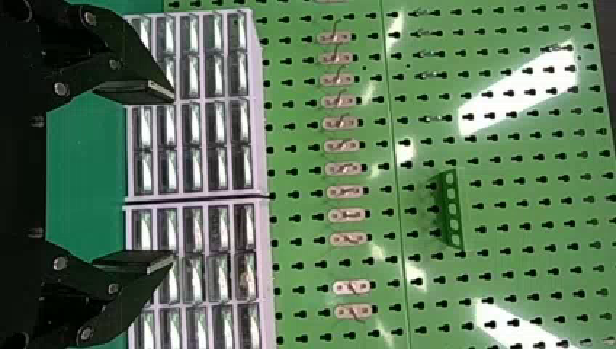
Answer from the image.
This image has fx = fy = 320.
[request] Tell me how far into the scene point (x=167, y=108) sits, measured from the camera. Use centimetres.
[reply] 53 centimetres
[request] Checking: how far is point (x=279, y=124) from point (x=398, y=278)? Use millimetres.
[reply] 413 millimetres
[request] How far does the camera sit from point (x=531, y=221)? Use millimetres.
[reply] 667 millimetres
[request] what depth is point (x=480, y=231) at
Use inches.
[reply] 26 inches
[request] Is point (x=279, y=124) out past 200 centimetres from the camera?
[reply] No
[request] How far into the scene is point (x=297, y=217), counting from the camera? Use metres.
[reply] 0.69 metres
